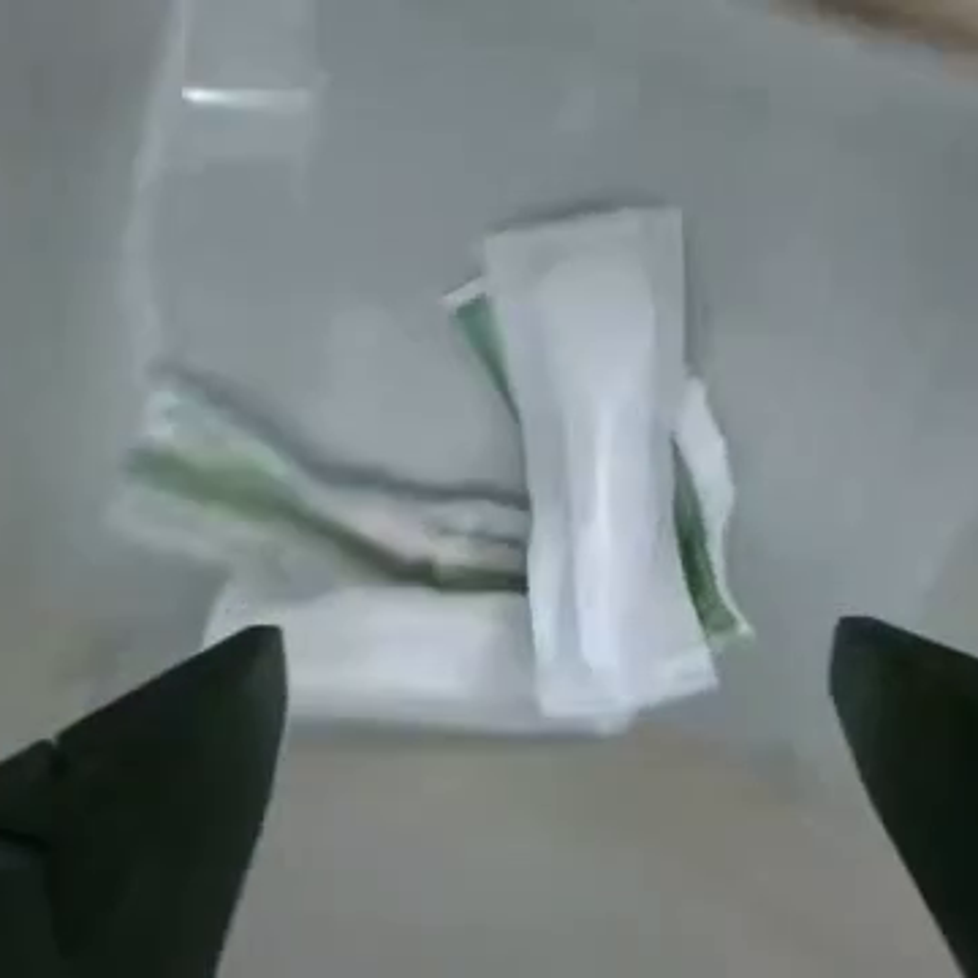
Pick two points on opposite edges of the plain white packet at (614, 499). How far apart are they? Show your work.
Physical size ~ 9.1 cm
Endpoints: (579, 219), (640, 707)
Apparent size = sqrt((640 - 579)**2 + (707 - 219)**2) = 492 px
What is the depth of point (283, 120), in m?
0.133
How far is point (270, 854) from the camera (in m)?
0.204
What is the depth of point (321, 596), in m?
0.164
